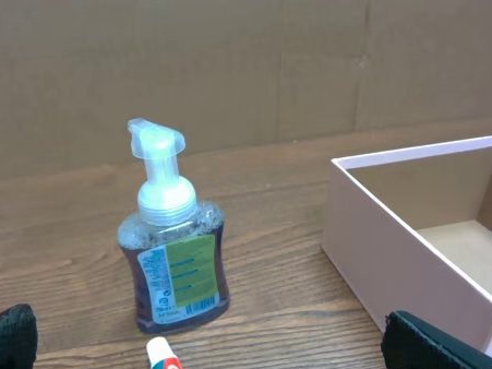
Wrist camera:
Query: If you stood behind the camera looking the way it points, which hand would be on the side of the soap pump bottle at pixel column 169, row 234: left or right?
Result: left
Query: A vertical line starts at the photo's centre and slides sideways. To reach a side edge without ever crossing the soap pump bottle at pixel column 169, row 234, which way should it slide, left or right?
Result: right
